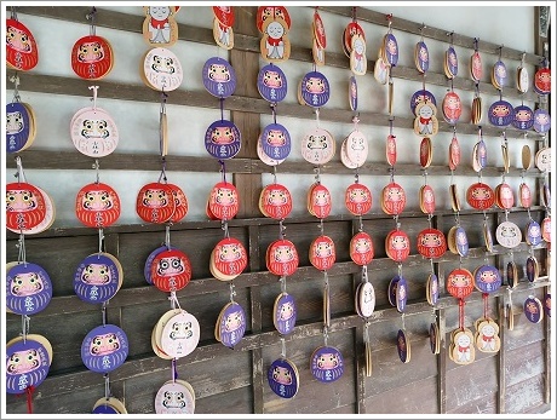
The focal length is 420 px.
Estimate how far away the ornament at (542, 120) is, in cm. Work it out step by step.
Opposite edges: (541, 108), (541, 133)
Real span ≈ 9.8 cm
Span in the image = 133 − 108 = 25 px
Depth = focal length × real span ÷ span in the image = 420 × 9.8 ÷ 25 = 164.6 cm
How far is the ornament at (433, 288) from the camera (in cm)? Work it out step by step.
Opposite edges: (432, 273), (432, 306)
Real span ≈ 10.2 cm
Span in the image = 306 − 273 = 33 px
Depth = focal length × real span ÷ span in the image = 420 × 10.2 ÷ 33 = 129.8 cm
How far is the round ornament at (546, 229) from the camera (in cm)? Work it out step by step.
Opposite edges: (546, 216), (546, 242)
Real span ≈ 9.8 cm
Span in the image = 242 − 216 = 26 px
Depth = focal length × real span ÷ span in the image = 420 × 9.8 ÷ 26 = 158.3 cm
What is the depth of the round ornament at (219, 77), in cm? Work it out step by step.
Opposite edges: (219, 57), (219, 98)
Real span ≈ 9.6 cm
Span in the image = 98 − 57 = 41 px
Depth = focal length × real span ÷ span in the image = 420 × 9.6 ÷ 41 = 98.3 cm
